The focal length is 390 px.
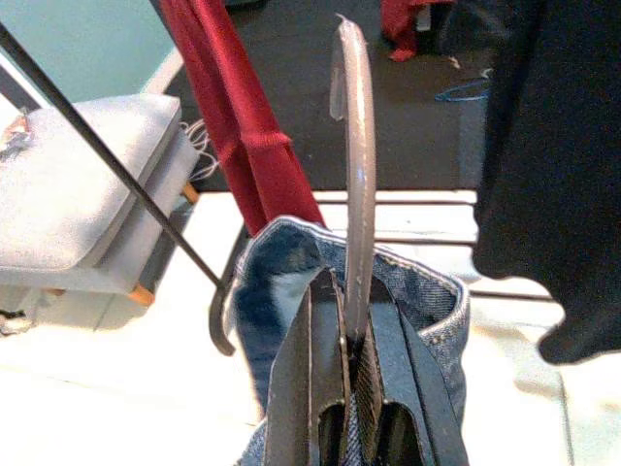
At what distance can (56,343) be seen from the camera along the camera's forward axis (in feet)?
3.535

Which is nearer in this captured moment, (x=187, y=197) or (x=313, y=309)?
(x=313, y=309)

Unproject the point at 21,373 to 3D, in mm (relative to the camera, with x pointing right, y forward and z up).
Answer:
(-763, 1054, -373)

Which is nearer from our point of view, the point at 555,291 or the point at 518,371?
the point at 555,291

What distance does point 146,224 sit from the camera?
3.094 feet

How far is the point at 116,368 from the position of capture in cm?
97.3

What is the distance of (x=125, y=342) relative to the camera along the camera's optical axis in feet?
3.314

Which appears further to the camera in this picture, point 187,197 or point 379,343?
point 187,197

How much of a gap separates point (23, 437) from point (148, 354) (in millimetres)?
334

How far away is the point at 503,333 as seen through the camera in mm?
743

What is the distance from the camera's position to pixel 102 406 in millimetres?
925

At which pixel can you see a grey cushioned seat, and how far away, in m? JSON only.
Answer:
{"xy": [82, 194], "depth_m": 0.821}

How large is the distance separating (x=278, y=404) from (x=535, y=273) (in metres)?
0.540

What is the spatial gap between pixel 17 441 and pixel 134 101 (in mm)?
855

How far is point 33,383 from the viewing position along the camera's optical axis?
1.023m

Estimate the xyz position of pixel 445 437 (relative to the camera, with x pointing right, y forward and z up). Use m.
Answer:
(0.021, 0.062, -0.032)

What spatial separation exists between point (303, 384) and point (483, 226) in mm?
532

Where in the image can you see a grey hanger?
(356,164)

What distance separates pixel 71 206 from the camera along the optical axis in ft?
2.655
